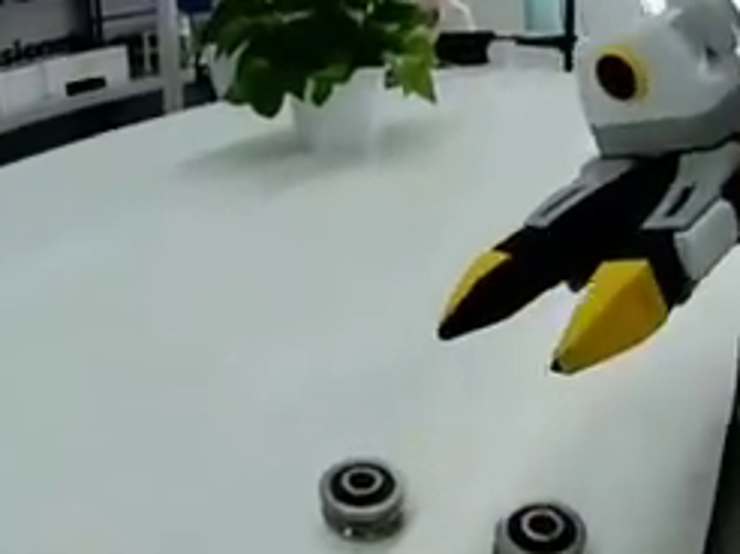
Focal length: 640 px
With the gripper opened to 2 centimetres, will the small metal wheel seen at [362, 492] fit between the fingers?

No.

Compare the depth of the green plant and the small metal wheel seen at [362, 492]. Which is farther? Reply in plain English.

Between the green plant and the small metal wheel seen at [362, 492], the object deeper in the scene is the green plant.

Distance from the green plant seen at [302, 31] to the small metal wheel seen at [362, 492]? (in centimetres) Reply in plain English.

The distance separating the small metal wheel seen at [362, 492] and the green plant seen at [302, 31] is roughly 73.1 centimetres.

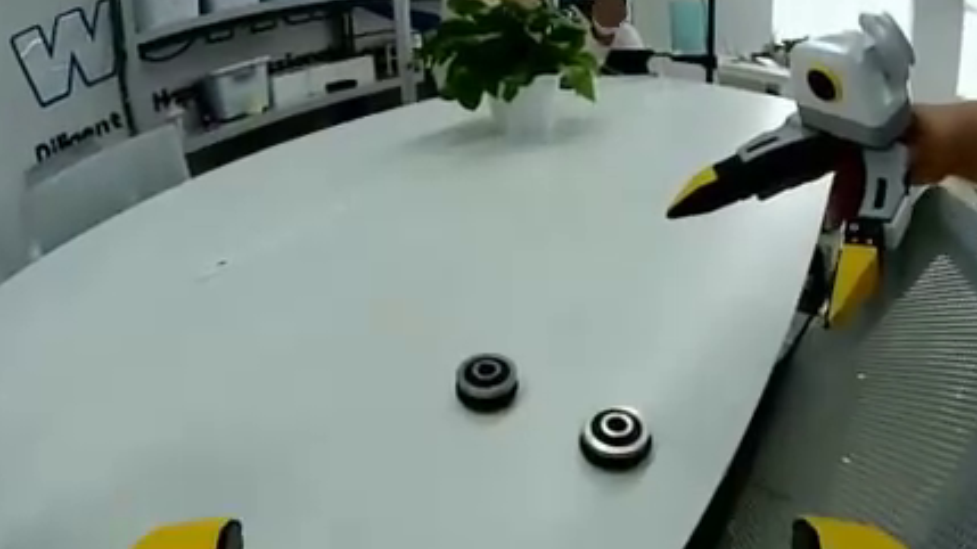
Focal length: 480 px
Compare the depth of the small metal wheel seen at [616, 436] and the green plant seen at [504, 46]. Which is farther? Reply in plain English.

Between the small metal wheel seen at [616, 436] and the green plant seen at [504, 46], the object deeper in the scene is the green plant.

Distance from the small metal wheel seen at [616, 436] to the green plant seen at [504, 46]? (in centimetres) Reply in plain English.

The distance separating the green plant seen at [504, 46] and the small metal wheel seen at [616, 436] is roughly 78.6 centimetres.

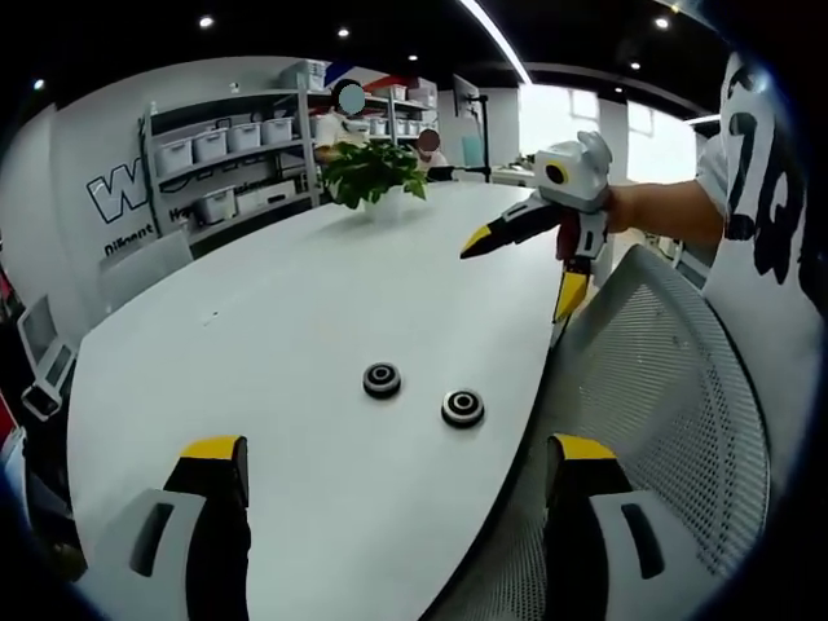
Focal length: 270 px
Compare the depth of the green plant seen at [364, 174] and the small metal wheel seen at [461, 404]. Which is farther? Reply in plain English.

Between the green plant seen at [364, 174] and the small metal wheel seen at [461, 404], the object deeper in the scene is the green plant.

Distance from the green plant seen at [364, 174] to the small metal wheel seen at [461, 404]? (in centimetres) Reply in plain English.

The distance separating the small metal wheel seen at [461, 404] and the green plant seen at [364, 174] is roughly 78.3 centimetres.

